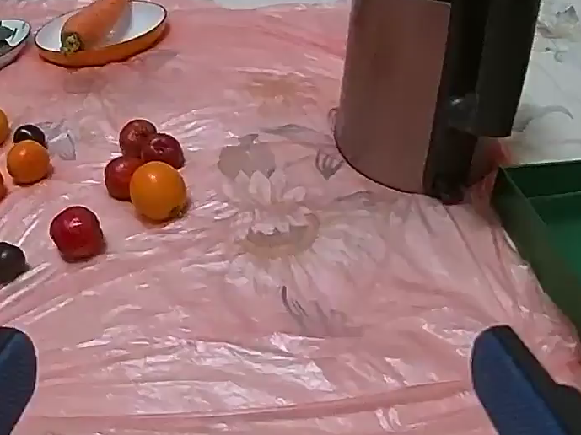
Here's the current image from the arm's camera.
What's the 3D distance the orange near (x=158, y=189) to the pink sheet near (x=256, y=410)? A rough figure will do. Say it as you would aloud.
one hundred seventy-two millimetres
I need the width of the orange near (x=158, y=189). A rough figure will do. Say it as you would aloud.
thirty-nine millimetres
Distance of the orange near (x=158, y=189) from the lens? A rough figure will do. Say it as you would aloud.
three hundred fifty-one millimetres
